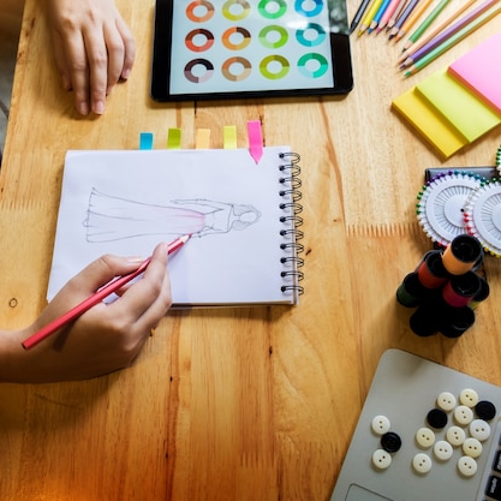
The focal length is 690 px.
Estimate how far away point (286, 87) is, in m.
0.66
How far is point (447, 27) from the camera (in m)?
0.67
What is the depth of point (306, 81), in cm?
66.2
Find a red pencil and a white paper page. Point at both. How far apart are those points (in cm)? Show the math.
Red pencil: pixel (96, 298), depth ~ 54.6 cm
White paper page: pixel (173, 212), depth ~ 61.5 cm
Gap in the image plane ~ 9.1 cm
Depth gap = 61.5 - 54.6 = 6.9 cm
Straight-line distance = sqrt(gap in the image plane**2 + depth gap**2) = sqrt(9.1**2 + 6.9**2) = 11.4 cm
